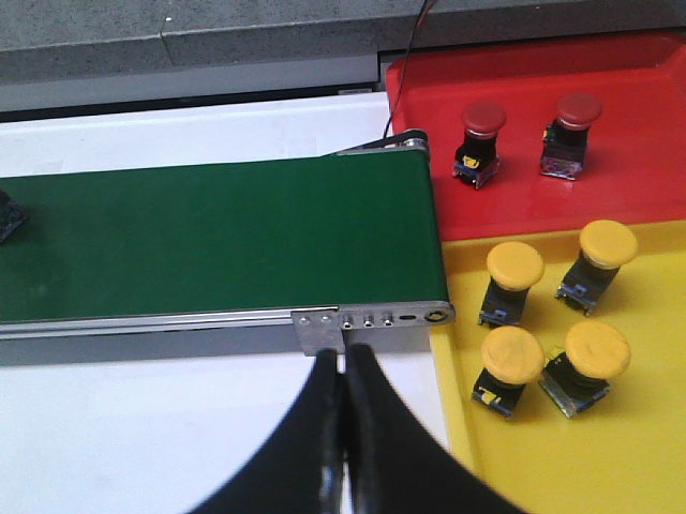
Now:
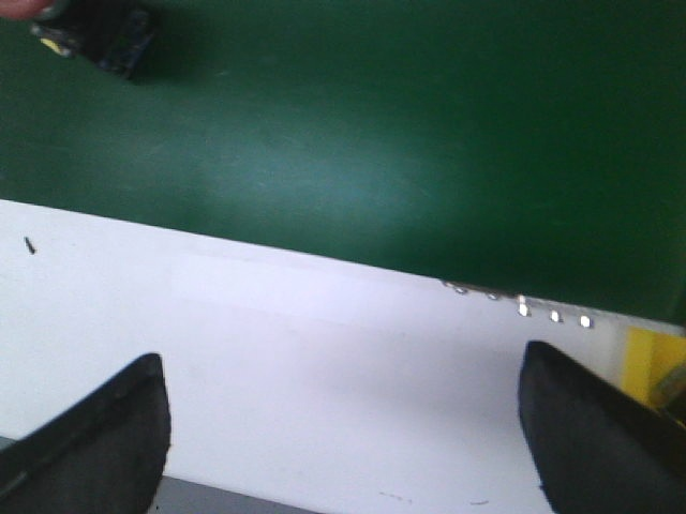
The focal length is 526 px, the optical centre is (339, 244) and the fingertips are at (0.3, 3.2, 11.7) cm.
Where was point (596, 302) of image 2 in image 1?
[386, 298]
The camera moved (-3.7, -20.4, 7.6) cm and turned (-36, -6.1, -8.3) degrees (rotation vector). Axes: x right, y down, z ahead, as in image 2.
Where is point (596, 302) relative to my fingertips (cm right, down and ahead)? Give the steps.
In image 1: (386, 298)
Lens distortion: small
With the camera's turn undone = (386, 298) rotated by (36, 6.1, 8.3) degrees = (474, -50)
Disparity in y = -50 - 302 = -352 px
Pixels from centre = -50 - 244 = -294 px
Depth = (focal length × move down - pixels from centre × move ahead) / disparity = (526 × (-20.4) - (-294) × 7.6) / (-352) = (-10730.4 - (-2234.4)) / (-352) = -8496 / (-352) = 24.1 cm
Right of the camera ≈ 11.6 cm
Down from the camera ≈ 2.6 cm
Offset = (right, down, depth) - fingertips = (11.6, 2.6, 24.1) - (0.3, 3.2, 11.7) = (11.3, -0.6, 12.4) cm
Between the fingers? no
